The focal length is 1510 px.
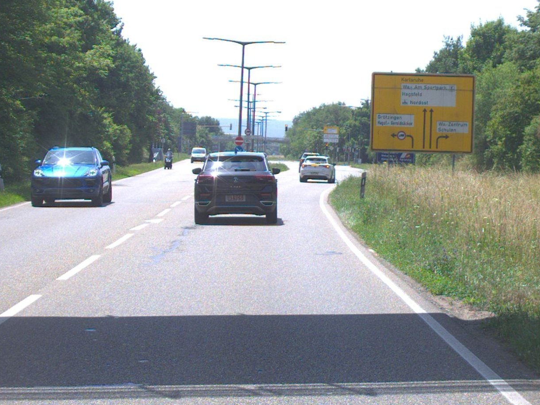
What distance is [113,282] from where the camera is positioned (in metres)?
17.1

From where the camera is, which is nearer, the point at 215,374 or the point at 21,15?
the point at 215,374

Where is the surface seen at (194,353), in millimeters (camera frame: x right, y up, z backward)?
(-563, -1123, -11317)

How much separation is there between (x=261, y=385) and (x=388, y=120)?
50.3m

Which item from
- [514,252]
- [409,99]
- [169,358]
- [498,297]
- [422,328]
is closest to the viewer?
[169,358]

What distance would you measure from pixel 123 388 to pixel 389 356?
2.38 metres

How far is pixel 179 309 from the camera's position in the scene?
569 inches

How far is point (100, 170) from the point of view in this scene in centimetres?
4206

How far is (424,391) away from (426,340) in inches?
105

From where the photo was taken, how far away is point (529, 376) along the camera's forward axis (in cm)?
1031

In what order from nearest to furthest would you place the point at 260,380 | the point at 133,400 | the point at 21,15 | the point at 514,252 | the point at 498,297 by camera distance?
the point at 133,400
the point at 260,380
the point at 498,297
the point at 514,252
the point at 21,15

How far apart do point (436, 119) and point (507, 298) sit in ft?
144

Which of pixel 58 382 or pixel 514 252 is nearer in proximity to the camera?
pixel 58 382

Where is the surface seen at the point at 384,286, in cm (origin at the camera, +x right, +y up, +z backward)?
(130, -95, -1726)

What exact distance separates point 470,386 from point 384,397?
78 cm

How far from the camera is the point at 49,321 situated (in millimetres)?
13269

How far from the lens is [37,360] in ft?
35.6

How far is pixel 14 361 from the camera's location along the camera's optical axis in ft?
35.4

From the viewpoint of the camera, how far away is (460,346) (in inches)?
467

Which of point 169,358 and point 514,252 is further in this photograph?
point 514,252

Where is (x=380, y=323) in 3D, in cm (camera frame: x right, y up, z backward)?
(98, -107, -1341)

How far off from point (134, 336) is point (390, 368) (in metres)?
2.60

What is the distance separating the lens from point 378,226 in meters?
29.0
